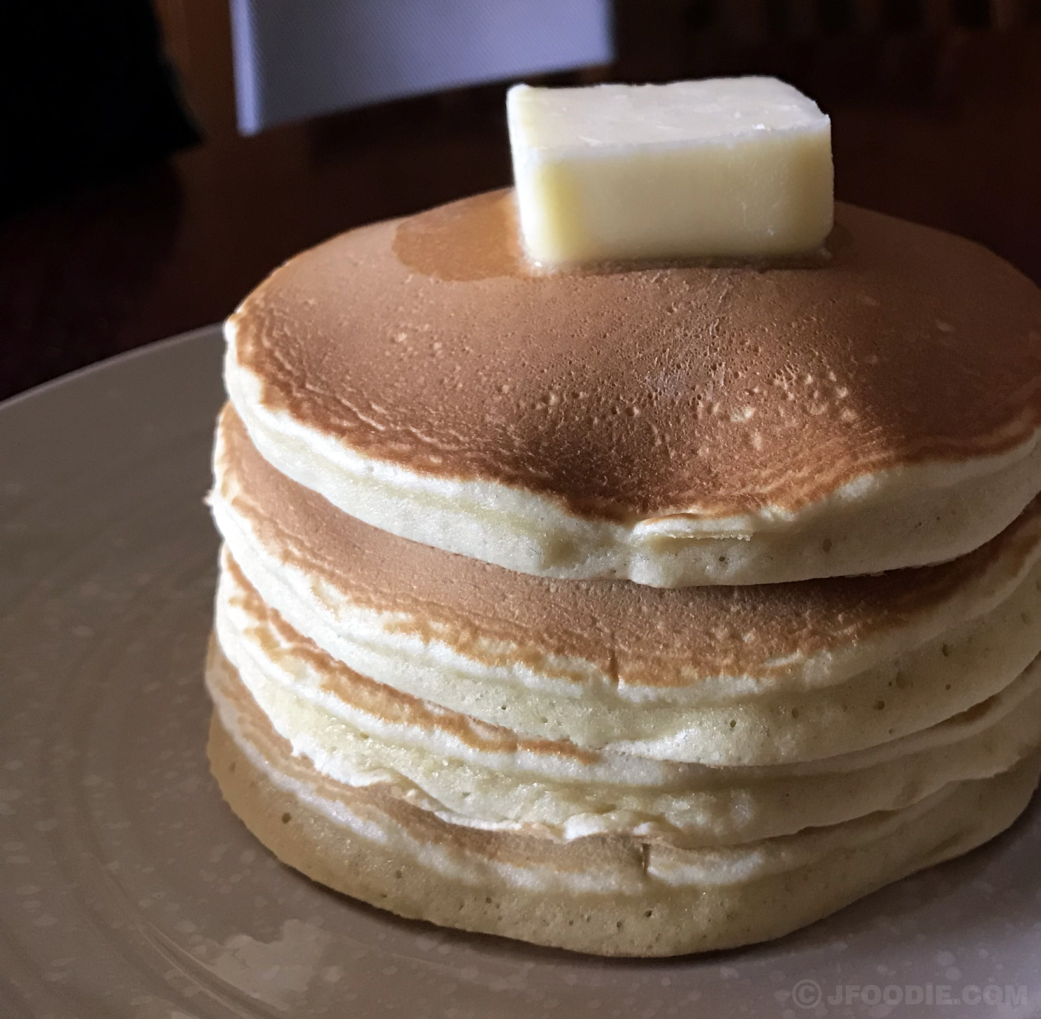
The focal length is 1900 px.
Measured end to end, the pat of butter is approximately 37 millimeters.
